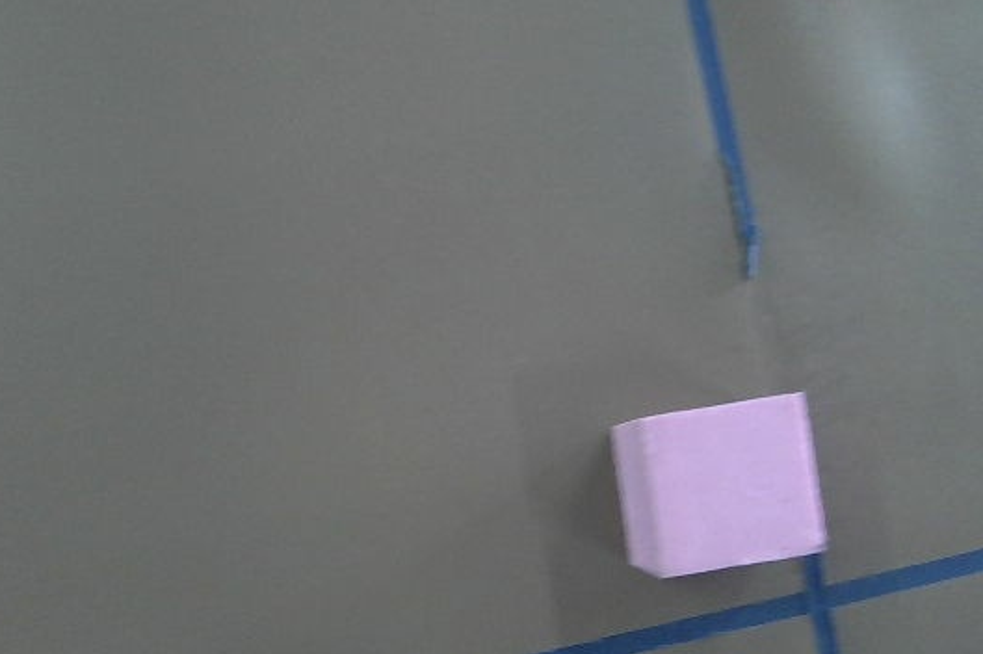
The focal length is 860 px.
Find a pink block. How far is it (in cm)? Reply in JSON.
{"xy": [718, 482], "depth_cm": 28.9}
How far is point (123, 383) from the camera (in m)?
0.34
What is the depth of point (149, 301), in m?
0.34
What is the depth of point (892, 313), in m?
0.38
